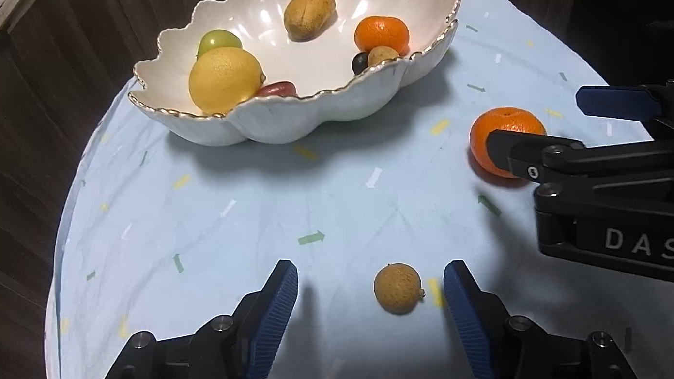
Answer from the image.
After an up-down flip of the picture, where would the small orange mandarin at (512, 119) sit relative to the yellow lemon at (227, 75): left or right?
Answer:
right
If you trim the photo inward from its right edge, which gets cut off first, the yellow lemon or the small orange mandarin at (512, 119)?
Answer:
the small orange mandarin
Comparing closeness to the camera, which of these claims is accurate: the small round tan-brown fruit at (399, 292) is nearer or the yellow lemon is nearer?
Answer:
the small round tan-brown fruit is nearer
